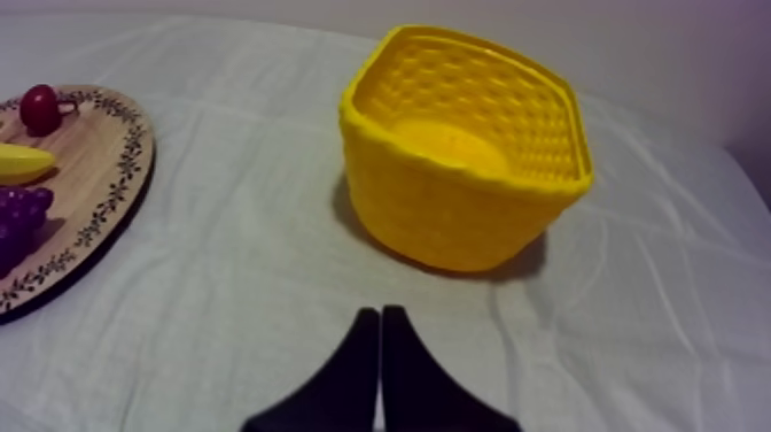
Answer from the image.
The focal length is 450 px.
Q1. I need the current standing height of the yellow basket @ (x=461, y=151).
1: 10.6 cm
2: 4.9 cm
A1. 1

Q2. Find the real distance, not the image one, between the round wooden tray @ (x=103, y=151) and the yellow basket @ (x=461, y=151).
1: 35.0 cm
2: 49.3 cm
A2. 1

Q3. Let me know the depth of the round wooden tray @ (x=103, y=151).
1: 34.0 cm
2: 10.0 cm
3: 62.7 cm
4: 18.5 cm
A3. 1

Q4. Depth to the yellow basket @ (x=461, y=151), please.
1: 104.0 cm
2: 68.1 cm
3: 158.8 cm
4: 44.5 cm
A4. 4

